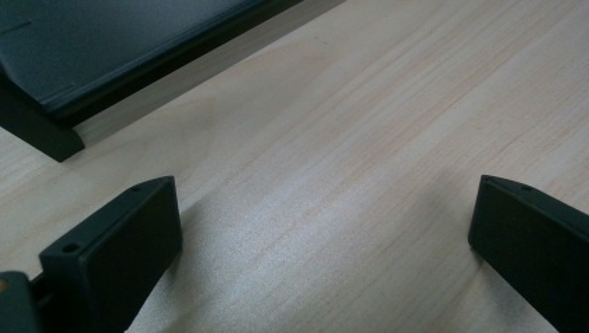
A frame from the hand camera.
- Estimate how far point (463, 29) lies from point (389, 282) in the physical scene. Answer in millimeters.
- 144 mm.
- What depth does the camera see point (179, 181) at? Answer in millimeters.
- 120 mm.
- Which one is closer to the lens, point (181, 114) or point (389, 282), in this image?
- Point (389, 282).
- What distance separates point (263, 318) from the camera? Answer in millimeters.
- 100 mm.
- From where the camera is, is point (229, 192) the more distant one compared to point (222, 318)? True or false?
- True.
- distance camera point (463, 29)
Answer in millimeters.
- 166 mm.
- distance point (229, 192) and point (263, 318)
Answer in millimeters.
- 48 mm.
